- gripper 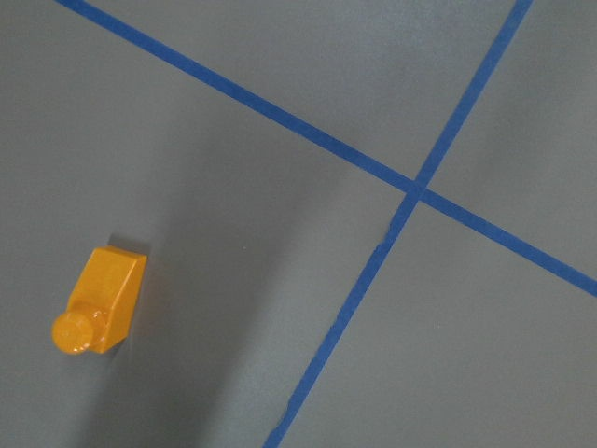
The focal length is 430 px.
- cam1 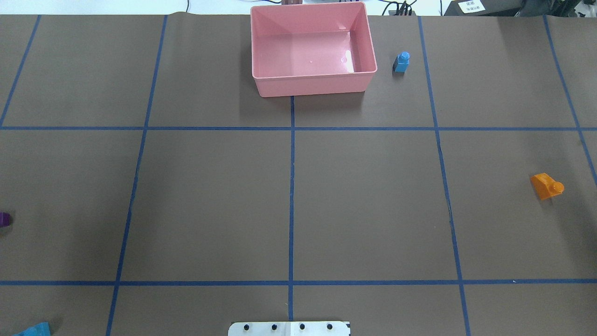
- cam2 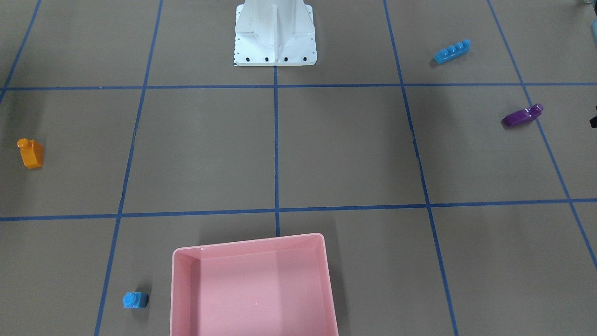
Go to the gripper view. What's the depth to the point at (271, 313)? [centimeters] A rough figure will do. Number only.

32

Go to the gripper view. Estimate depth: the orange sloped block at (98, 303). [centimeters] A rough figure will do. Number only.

29

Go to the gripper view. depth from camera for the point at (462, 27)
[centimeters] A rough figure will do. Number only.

30

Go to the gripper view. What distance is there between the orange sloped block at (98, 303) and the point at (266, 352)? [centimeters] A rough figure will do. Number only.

12

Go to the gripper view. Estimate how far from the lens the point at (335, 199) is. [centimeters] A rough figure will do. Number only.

31

